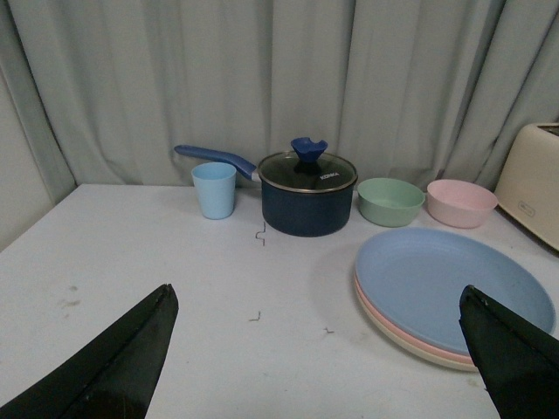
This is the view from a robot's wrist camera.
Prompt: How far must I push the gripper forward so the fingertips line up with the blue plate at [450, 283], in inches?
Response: The gripper's remaining advance to be level with the blue plate at [450, 283] is 11.3 in.

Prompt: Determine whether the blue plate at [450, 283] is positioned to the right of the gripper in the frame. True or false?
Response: true

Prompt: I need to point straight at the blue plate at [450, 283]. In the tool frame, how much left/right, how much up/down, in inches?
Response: The sideways and vertical offset from the gripper's axis to the blue plate at [450, 283] is 8.9 in right and 9.8 in down.

